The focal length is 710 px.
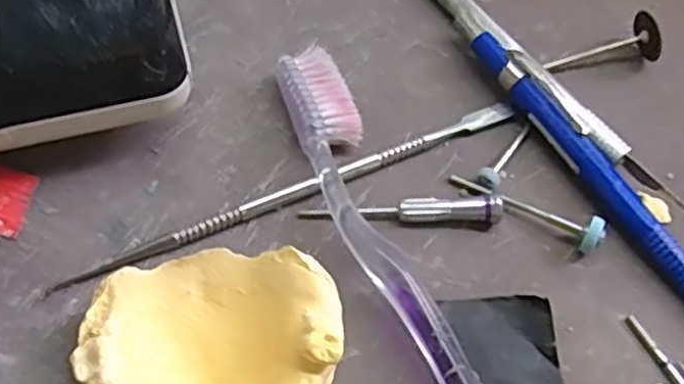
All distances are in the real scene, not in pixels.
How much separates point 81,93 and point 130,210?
40mm

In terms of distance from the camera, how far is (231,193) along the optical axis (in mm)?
215

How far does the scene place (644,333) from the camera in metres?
0.196

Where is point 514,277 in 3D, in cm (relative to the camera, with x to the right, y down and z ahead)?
(4.9, 2.4, 20.5)

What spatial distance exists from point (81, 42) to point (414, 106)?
10.9 cm

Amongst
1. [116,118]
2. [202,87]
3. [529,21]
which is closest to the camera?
[116,118]

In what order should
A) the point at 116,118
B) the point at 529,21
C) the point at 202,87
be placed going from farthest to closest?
1. the point at 529,21
2. the point at 202,87
3. the point at 116,118

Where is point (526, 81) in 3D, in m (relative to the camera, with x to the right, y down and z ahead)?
(0.059, -0.035, 0.227)

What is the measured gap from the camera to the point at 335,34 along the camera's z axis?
25.1 cm

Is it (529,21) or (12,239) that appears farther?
(529,21)

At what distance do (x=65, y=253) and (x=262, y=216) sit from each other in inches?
2.29

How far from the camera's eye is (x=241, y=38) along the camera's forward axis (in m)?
0.247

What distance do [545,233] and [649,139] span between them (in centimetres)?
5.2

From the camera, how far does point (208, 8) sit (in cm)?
25.3

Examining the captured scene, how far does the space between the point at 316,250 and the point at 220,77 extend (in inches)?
2.84

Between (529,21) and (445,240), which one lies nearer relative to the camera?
(445,240)

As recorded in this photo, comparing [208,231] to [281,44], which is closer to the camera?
[208,231]

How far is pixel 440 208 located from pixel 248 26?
0.322 feet

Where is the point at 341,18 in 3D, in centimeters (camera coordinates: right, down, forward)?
(0.0, -6.3, 25.4)

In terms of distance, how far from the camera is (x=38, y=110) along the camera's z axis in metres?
0.188

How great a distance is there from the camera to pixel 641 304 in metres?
0.202

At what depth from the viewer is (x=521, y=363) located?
0.629 feet

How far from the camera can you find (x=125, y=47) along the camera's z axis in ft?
0.598
